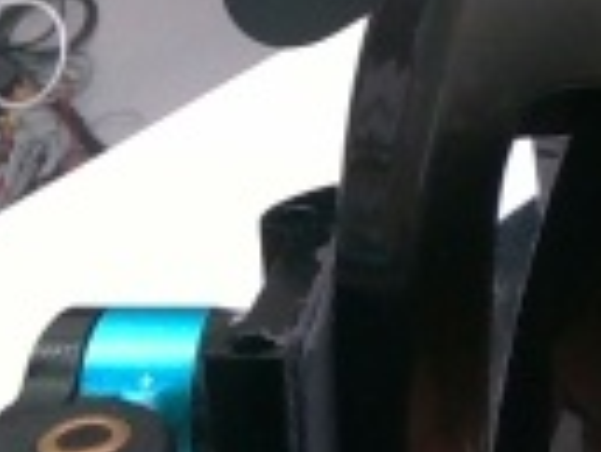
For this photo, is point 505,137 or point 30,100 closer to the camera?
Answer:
Point 505,137.
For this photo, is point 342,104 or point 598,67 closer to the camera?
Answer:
Point 598,67.
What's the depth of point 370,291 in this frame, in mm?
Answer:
Around 81 millimeters.
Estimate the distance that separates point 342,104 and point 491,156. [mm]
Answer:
Around 307 millimeters.
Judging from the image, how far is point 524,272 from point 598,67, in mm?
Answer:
Around 18 millimeters.
